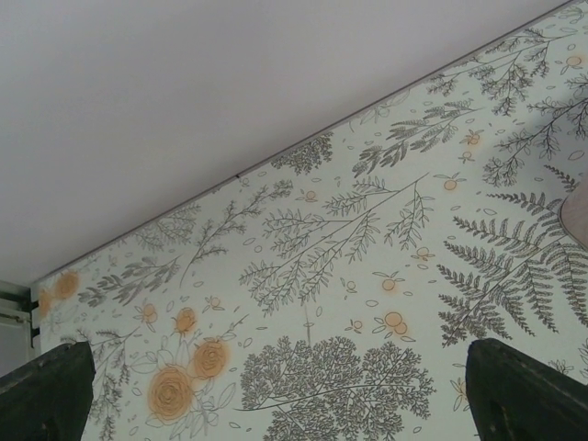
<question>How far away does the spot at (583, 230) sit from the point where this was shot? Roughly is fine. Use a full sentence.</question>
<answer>Along the camera's viewing axis, the spot at (583, 230) is 25 cm out.</answer>
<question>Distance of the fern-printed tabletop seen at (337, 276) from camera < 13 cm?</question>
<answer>no</answer>
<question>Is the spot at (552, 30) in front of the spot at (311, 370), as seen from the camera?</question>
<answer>no</answer>
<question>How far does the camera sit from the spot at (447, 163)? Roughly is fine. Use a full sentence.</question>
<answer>Seen from the camera, the spot at (447, 163) lies at a depth of 31 cm.</answer>
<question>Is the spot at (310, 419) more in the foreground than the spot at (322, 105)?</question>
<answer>yes</answer>
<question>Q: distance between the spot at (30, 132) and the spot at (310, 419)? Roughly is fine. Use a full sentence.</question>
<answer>The spot at (30, 132) and the spot at (310, 419) are 27 cm apart.</answer>
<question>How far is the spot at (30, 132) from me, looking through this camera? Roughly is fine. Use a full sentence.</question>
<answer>From the lens, the spot at (30, 132) is about 26 cm away.</answer>
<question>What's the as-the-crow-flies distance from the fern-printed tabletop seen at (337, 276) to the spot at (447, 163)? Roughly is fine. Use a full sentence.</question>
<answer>Going straight from the fern-printed tabletop seen at (337, 276) to the spot at (447, 163) covers 12 cm.</answer>
